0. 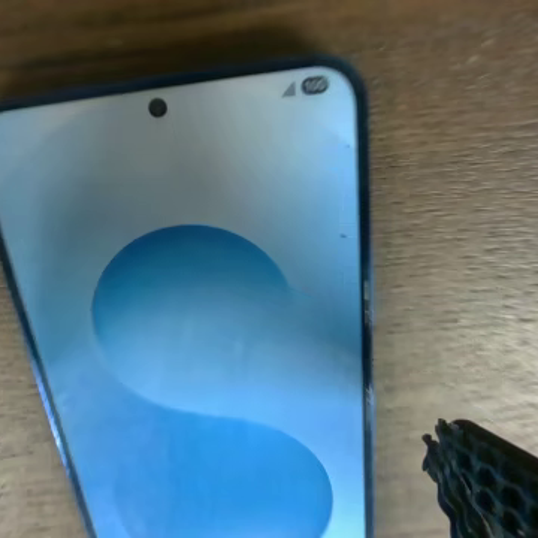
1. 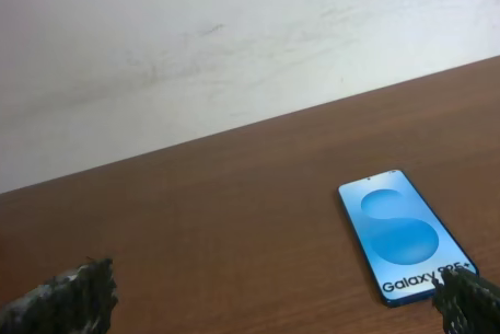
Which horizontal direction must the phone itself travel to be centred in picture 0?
Right
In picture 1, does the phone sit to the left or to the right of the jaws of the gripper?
Right
